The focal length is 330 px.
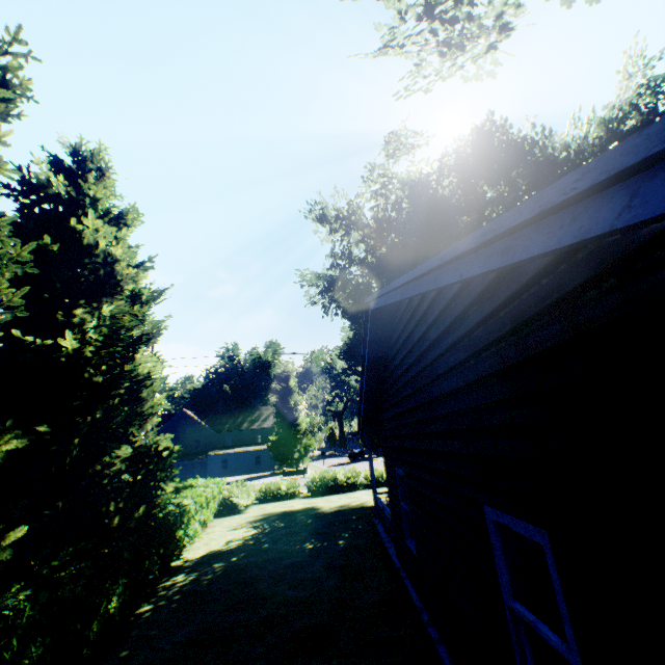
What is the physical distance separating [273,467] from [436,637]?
167 feet

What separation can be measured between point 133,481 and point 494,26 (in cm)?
1517

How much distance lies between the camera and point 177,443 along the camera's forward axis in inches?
2195

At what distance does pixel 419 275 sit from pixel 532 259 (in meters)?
1.29

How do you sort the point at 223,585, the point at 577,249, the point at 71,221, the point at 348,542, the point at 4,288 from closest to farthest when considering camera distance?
the point at 577,249 < the point at 4,288 < the point at 223,585 < the point at 71,221 < the point at 348,542

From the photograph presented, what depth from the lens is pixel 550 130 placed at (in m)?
16.2

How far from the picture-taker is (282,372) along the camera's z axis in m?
51.6

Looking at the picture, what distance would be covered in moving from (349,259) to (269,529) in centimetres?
1871

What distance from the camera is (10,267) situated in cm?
556

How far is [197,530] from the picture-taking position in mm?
14281

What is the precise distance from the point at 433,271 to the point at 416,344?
9.05ft

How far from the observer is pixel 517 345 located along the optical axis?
247 cm

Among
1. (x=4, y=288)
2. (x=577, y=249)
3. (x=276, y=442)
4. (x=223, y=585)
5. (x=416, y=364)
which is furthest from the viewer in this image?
(x=276, y=442)

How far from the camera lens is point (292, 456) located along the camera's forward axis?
158ft

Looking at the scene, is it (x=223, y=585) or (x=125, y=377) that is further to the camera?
(x=125, y=377)

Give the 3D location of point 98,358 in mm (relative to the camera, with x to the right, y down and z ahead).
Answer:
(-7168, 811, 10172)

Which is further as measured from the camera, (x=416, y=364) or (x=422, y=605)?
(x=422, y=605)

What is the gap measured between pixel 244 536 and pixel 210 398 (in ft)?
202

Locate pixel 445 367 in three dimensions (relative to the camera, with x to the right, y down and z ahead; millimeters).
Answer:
(1366, 422, 4027)

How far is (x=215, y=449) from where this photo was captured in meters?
54.6

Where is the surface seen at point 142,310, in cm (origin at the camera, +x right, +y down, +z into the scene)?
(-665, -78, 1166)

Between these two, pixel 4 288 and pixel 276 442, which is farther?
pixel 276 442

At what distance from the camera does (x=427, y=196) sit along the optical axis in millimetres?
22484
